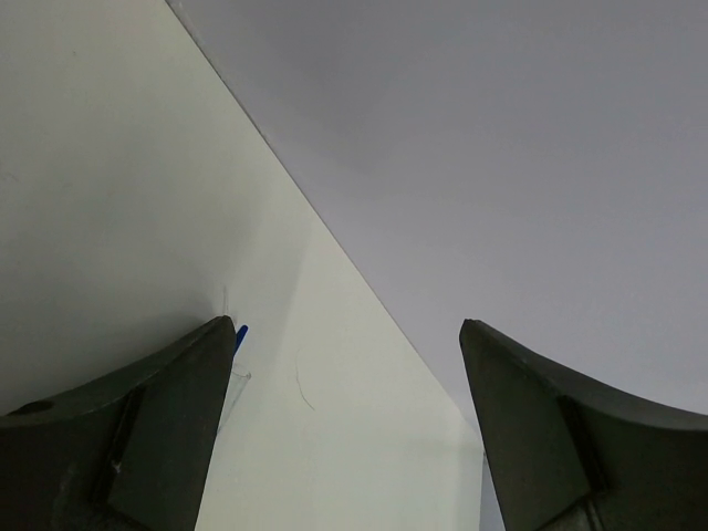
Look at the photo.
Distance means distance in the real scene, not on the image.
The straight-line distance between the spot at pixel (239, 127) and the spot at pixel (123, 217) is 7cm.
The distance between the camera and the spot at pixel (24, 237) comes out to 10cm.
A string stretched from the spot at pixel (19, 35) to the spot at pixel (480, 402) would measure 15cm.
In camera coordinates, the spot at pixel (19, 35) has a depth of 10cm.
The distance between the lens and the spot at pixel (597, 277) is 24cm.
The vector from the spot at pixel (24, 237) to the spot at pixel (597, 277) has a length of 25cm.
